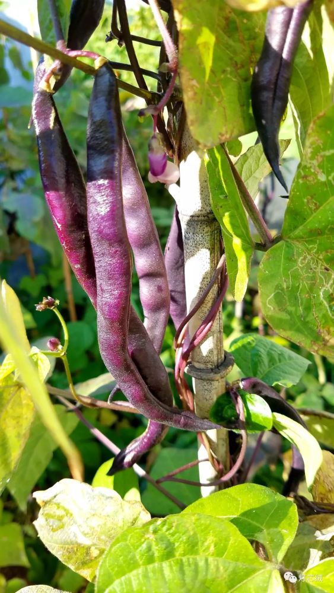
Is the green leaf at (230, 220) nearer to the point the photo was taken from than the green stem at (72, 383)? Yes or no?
Yes.
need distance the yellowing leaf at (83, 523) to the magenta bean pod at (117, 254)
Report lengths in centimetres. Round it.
roughly 13 centimeters
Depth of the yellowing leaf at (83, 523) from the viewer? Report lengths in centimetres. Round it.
It's 29 centimeters away.
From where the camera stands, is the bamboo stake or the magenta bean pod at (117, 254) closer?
The magenta bean pod.
